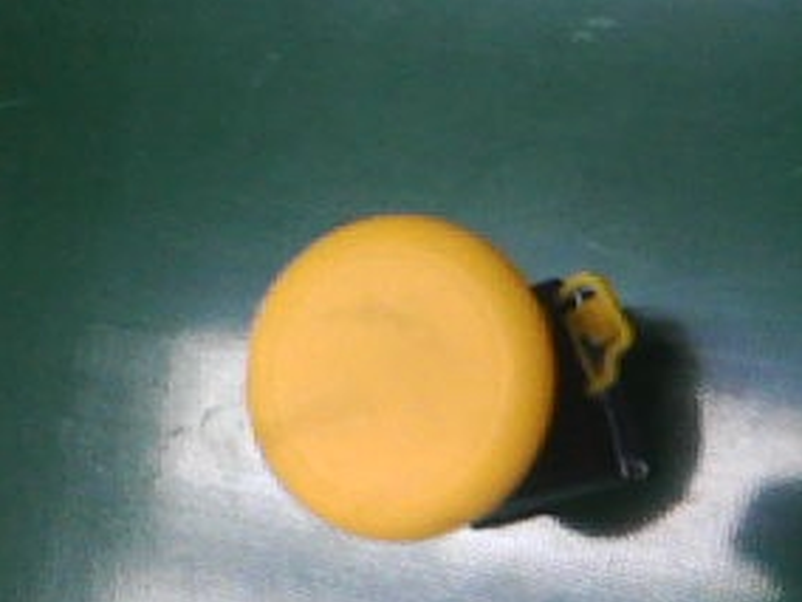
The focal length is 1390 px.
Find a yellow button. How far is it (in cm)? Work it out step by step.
Location: (399, 391)
Edge pixels: (402, 216), (402, 538)
Apparent size = 538 - 216 = 322 px
Physical size ~ 3.7 cm
Distance = focal length * physical size / apparent size = 1390 * 3.7 / 322 = 16.0 cm
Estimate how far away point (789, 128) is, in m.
0.222
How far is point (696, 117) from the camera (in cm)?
22.6
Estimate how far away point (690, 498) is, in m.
0.221
